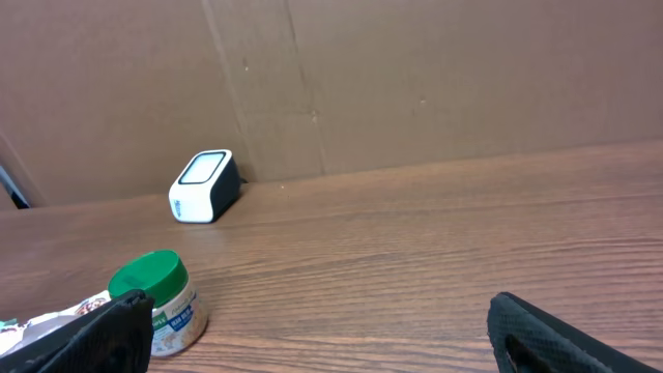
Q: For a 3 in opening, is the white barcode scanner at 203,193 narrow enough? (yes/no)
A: No
